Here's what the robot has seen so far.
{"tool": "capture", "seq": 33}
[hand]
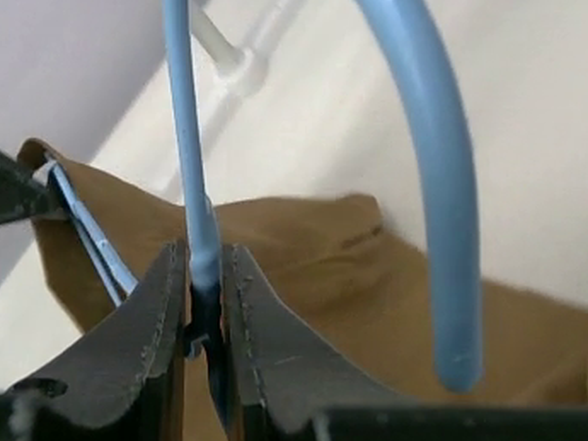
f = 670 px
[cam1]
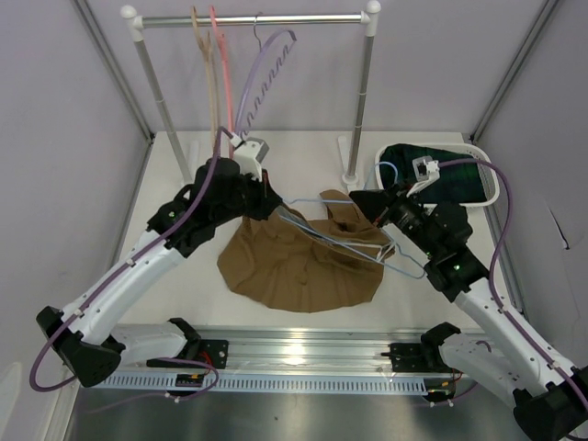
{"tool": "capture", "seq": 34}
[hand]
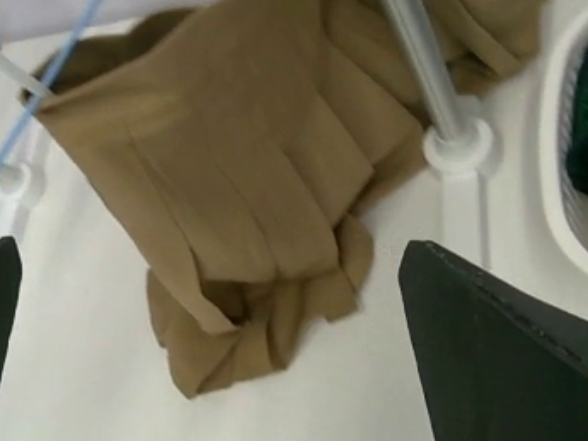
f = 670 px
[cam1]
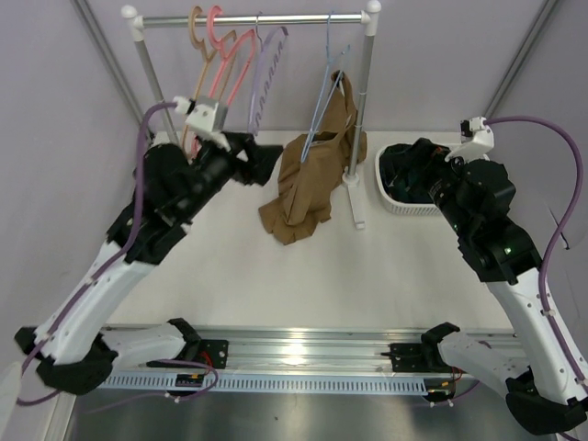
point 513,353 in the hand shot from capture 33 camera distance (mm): 440
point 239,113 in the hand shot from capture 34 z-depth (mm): 432
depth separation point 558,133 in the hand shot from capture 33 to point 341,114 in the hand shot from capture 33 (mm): 123
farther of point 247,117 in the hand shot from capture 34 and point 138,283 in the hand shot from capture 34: point 138,283 in the hand shot from capture 34
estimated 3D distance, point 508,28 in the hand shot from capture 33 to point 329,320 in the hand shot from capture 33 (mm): 310
